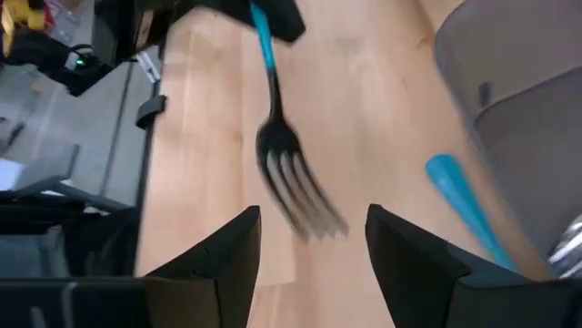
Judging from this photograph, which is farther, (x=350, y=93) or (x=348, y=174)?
(x=350, y=93)

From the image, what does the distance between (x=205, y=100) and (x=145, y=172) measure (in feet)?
0.39

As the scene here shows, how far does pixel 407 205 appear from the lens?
188 mm

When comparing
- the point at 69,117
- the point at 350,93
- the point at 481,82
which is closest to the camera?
the point at 481,82

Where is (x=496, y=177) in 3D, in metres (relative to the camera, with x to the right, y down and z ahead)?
(0.118, 0.007, 0.167)

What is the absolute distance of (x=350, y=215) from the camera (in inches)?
8.13

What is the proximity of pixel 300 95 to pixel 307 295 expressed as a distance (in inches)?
6.60

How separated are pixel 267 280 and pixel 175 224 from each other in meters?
0.13

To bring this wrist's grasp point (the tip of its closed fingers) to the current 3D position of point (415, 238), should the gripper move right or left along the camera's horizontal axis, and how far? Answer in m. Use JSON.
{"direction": "right", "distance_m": 0.023}

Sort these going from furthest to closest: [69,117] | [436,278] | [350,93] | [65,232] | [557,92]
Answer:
[69,117] > [65,232] > [350,93] > [557,92] > [436,278]

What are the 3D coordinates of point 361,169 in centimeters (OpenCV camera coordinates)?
(5.2, 0.3, 21.4)

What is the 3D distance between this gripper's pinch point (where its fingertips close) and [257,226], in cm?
2.7

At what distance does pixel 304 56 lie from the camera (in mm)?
286

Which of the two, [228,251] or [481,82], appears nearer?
[228,251]

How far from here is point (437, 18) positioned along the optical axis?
0.22 m

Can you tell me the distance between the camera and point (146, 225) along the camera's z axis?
1.075 ft

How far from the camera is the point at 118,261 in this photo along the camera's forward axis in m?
0.32

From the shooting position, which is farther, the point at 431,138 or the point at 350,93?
the point at 350,93

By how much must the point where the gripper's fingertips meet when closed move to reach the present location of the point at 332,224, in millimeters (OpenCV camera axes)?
(20, 24, 103)

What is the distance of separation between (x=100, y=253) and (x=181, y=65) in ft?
0.85

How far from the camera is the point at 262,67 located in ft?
1.03

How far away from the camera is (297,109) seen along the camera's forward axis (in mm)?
266

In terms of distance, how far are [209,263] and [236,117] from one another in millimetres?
258

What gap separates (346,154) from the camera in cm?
22.5

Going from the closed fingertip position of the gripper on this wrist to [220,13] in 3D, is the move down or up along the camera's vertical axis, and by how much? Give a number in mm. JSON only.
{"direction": "up", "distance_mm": 95}

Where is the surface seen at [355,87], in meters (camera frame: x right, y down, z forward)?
(0.054, -0.063, 0.241)
